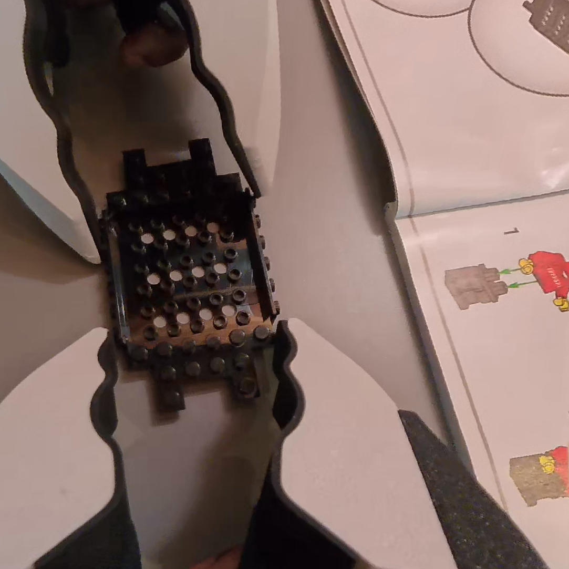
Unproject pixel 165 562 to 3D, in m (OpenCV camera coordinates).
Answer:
(-0.036, 0.085, 0.112)

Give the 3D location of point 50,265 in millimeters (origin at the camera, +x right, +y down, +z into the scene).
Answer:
(-84, -7, 142)

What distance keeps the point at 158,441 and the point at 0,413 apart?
5.8 centimetres

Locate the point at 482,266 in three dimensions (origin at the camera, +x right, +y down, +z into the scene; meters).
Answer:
(0.066, -0.003, 0.169)

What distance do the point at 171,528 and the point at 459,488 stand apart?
86mm

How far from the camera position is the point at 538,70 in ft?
0.679

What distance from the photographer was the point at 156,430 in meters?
0.127

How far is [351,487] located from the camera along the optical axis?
0.073 meters

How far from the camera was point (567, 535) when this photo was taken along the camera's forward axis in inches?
5.39

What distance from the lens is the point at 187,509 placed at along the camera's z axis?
0.119 m

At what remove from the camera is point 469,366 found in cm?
15.4

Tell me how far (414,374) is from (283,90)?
4.74 inches

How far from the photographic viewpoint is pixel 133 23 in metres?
0.162

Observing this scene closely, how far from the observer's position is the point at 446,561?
62 millimetres

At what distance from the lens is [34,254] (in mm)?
143
